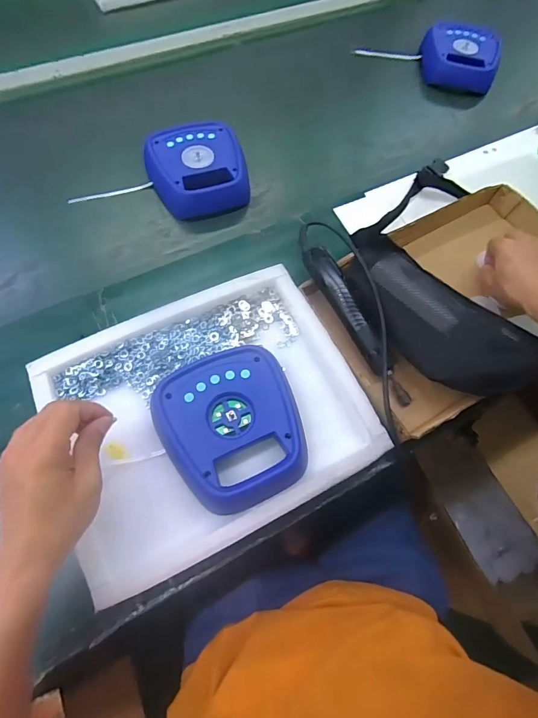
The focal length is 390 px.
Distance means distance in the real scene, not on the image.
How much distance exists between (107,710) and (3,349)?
26.79 inches

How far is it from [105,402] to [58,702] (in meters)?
0.598

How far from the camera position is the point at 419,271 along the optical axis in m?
0.566

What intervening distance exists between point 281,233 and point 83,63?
567 millimetres

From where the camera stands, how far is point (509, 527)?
0.961m

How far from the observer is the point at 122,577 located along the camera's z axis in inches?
15.57

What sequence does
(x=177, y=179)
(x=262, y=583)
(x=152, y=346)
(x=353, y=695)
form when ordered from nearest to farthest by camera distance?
(x=353, y=695) → (x=152, y=346) → (x=262, y=583) → (x=177, y=179)

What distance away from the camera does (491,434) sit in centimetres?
98.7

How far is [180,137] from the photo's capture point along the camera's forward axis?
65.5cm

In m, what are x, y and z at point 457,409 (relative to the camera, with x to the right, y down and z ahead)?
(0.232, 0.062, 0.479)

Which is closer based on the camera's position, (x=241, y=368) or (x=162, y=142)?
(x=241, y=368)

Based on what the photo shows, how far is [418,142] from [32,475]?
0.820 metres

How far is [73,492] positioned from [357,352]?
370 mm

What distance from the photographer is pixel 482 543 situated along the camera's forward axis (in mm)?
1013

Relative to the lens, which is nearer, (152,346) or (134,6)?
(152,346)

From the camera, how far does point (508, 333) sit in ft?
1.666

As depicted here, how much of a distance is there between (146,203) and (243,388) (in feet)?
1.290

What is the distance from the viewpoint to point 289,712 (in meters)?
0.368

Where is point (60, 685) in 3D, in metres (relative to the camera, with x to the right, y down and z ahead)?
(-0.368, 0.576, 0.687)

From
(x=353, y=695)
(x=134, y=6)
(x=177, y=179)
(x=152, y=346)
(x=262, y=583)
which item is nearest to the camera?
(x=353, y=695)

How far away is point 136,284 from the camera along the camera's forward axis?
22.66 inches

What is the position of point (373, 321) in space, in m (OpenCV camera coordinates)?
(0.138, -0.049, 0.517)

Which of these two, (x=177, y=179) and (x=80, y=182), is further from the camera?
(x=80, y=182)
